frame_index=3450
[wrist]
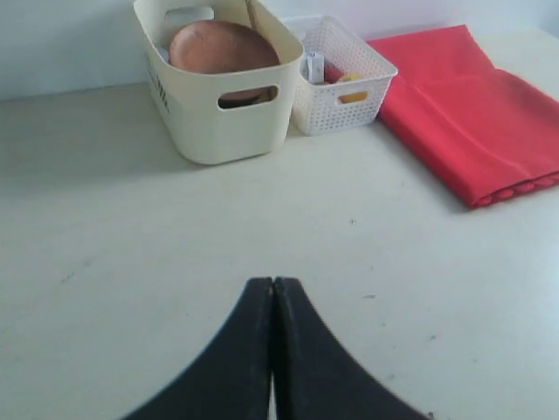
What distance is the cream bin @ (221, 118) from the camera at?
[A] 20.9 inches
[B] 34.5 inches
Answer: [A]
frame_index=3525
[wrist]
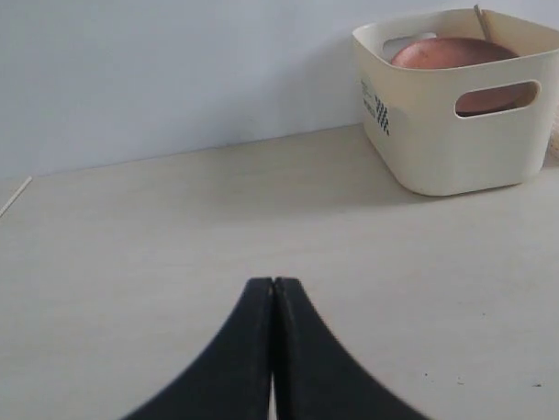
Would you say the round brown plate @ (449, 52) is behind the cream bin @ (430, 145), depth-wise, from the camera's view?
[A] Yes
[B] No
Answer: [A]
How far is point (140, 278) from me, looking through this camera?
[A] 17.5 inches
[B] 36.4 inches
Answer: [A]
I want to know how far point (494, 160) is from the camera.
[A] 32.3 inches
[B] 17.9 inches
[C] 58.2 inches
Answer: [B]
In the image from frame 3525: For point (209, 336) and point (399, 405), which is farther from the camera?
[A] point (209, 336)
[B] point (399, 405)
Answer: [A]
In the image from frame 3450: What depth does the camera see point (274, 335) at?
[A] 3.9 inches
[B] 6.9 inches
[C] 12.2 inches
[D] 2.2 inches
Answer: [A]
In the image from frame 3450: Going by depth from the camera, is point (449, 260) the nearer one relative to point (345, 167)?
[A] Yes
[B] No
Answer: [A]
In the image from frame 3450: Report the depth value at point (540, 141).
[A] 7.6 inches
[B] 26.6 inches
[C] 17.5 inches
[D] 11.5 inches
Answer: [B]
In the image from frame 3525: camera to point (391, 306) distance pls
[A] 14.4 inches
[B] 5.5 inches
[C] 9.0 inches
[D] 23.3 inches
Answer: [A]
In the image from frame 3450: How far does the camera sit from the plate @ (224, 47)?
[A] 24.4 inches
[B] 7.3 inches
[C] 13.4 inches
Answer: [A]
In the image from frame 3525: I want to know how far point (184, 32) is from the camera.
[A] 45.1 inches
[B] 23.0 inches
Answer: [B]
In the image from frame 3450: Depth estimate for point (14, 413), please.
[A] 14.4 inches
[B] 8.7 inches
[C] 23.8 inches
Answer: [A]
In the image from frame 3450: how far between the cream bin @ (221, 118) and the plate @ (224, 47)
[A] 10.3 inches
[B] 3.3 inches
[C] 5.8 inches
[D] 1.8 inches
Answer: [C]
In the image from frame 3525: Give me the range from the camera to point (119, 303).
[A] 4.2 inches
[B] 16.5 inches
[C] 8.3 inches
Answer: [B]
